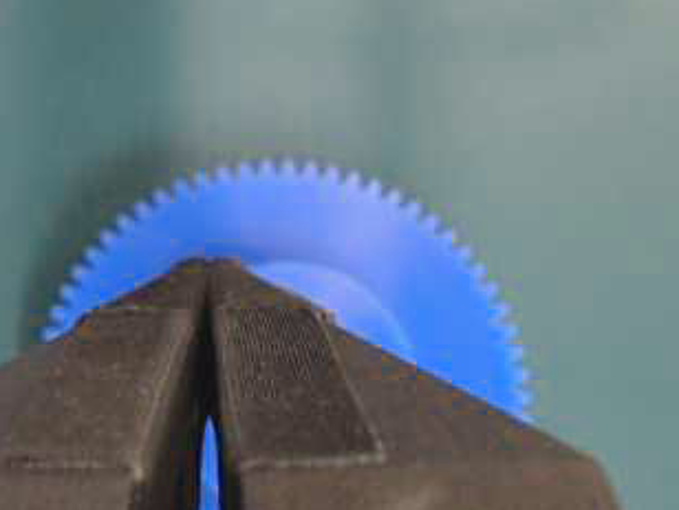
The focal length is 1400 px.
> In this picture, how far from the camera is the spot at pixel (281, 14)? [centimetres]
33.2 centimeters
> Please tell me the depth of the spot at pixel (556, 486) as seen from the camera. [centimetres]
9.6 centimeters
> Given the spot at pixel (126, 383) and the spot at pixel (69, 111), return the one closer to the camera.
the spot at pixel (126, 383)
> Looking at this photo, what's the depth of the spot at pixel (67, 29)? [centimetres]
32.3 centimeters
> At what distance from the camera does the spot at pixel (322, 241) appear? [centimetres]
30.3 centimeters
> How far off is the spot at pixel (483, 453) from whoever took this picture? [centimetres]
10.1 centimeters
